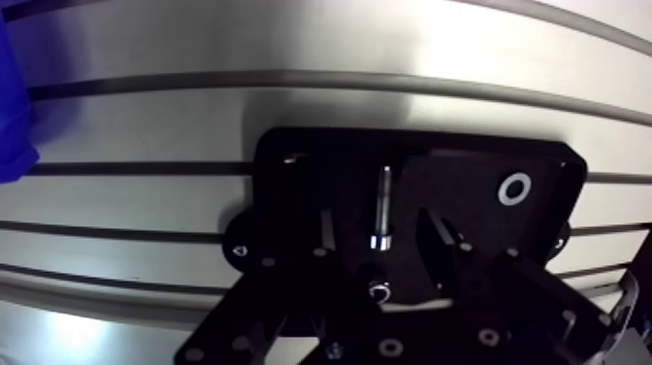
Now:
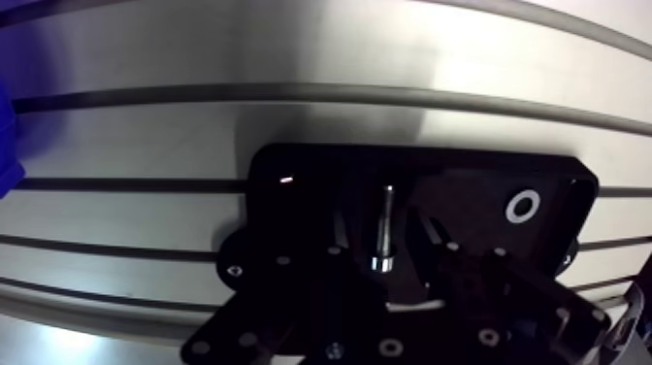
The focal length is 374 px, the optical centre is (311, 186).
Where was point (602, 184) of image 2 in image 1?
[590, 170]
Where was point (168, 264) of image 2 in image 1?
[174, 246]
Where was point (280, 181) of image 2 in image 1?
[285, 161]
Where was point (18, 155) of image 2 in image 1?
[33, 141]
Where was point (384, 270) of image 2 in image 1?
[383, 248]
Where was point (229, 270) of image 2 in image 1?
[235, 250]
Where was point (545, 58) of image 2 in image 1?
[532, 48]
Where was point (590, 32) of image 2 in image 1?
[576, 23]
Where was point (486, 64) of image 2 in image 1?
[476, 53]
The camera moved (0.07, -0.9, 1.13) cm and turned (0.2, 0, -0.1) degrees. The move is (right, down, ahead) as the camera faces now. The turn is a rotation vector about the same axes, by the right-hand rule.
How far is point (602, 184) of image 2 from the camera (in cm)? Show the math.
Match in image 1: (590, 170)
Lens distortion: too large to triangulate
Estimated depth ~ 19.4 cm
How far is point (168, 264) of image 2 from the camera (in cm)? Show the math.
Match in image 1: (174, 246)
Lens distortion: too large to triangulate
Estimated depth ~ 21.6 cm
